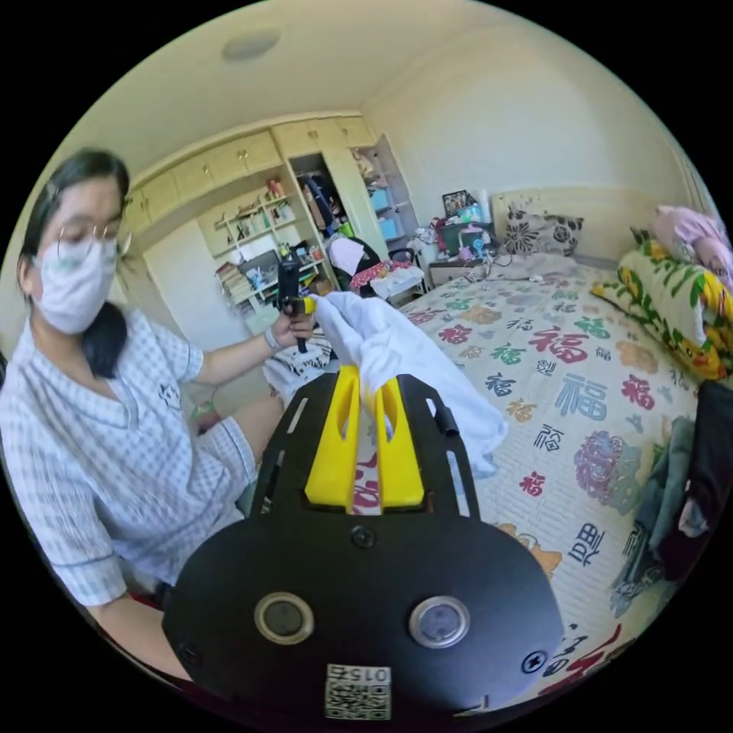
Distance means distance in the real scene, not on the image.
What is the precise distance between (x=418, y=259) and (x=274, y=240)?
5.721 feet

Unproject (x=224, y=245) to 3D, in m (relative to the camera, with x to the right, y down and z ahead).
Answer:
(-1.708, -1.509, 1.952)

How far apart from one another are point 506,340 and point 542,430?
35.9 centimetres

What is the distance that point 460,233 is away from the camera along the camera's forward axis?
151.4 cm

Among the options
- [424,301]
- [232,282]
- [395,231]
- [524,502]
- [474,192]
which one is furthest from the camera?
[395,231]

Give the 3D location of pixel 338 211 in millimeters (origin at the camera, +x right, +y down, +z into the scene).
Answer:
(-366, -1981, 2192)

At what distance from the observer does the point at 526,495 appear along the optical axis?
26.6 centimetres

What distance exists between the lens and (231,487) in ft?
1.39

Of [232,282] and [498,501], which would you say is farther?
[232,282]

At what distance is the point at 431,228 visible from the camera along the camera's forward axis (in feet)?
5.86

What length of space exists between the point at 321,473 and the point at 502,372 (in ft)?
1.92

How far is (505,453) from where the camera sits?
343 millimetres

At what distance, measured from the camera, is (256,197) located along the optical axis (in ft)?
6.18

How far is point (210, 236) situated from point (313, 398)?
3000 mm

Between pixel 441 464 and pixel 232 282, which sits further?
pixel 232 282

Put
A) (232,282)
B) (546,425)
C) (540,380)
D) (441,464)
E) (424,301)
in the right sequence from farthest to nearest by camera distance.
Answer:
1. (232,282)
2. (424,301)
3. (540,380)
4. (546,425)
5. (441,464)

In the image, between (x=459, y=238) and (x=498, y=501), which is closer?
(x=498, y=501)

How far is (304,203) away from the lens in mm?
1826

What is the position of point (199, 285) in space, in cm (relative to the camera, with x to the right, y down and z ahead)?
(-198.1, -101.6, 193.9)

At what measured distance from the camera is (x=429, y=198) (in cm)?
189.2

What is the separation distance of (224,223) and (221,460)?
2.76 meters

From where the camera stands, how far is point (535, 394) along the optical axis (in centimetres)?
41.5

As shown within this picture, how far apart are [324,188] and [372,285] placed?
5.501 feet
